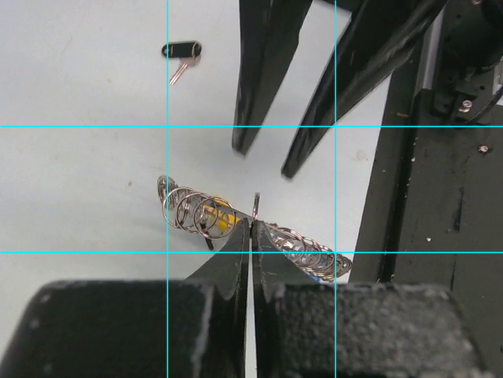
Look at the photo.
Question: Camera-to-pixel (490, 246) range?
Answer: 0.322 meters.

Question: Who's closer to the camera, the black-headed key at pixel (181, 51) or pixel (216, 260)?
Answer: Pixel (216, 260), I think.

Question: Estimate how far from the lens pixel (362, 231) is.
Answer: I'd estimate 0.326 meters.

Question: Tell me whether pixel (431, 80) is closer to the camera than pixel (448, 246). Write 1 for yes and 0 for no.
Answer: 0

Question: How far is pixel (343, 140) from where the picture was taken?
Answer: The depth is 0.353 meters.

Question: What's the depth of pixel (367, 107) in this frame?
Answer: That's 0.367 meters.

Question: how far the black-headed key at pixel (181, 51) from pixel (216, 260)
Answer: My estimate is 0.344 meters.

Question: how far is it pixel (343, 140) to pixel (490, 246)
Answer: It comes to 0.191 meters.

